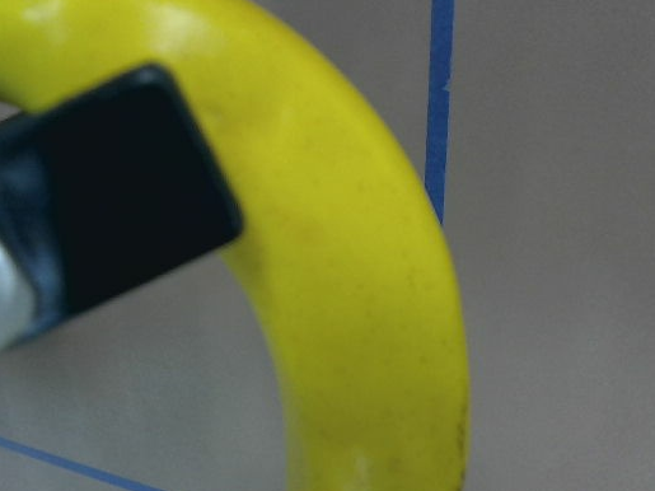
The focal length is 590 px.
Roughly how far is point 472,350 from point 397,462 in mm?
222

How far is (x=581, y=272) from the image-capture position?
0.276 meters

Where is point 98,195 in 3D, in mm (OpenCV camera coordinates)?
(-31, -7, 78)

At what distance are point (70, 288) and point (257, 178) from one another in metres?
0.030

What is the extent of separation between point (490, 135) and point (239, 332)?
19.0cm

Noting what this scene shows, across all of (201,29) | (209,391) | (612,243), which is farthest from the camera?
(209,391)

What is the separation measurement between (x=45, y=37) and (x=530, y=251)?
0.245 m

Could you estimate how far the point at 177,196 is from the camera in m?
0.079

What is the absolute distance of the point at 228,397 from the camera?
1.257ft

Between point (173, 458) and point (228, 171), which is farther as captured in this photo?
point (173, 458)

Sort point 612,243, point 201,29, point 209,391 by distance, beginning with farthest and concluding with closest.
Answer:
point 209,391
point 612,243
point 201,29

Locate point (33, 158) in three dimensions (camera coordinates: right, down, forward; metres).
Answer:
(-0.038, -0.011, 0.075)

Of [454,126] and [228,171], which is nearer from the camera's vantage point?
[228,171]

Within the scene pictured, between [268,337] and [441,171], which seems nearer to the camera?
[268,337]

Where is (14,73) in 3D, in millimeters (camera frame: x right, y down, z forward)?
(-45, -25, 82)

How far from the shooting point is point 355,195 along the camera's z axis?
85 millimetres

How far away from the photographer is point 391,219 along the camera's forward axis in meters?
0.087

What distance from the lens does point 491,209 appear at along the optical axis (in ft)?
0.928

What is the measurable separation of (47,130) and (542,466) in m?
0.310

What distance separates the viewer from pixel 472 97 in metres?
0.271

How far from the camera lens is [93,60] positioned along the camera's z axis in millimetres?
80

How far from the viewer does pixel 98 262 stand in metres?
0.080

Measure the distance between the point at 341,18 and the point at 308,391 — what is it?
0.230 metres
